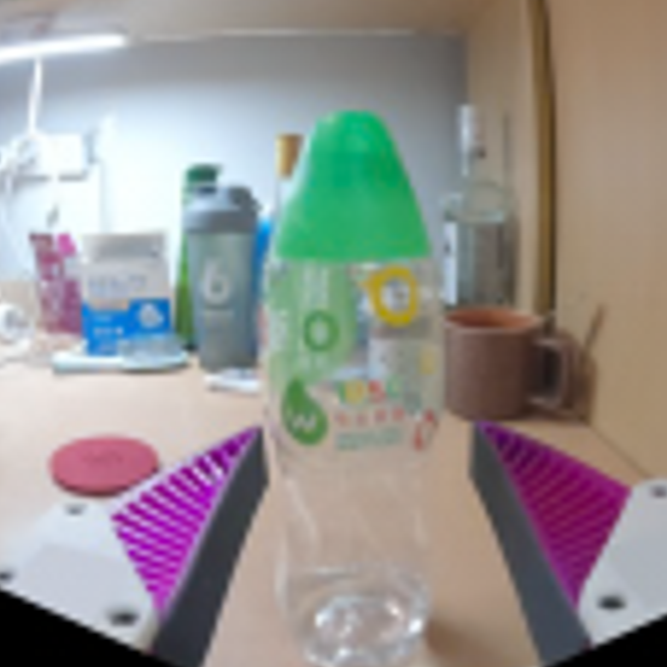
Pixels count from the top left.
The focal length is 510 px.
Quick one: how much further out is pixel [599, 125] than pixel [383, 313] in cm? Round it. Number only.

22

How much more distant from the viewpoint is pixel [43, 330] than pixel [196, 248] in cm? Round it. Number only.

13

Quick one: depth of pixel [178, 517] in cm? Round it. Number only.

10

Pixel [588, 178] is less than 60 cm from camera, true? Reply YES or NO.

YES

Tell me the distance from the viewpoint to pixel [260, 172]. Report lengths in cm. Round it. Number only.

82

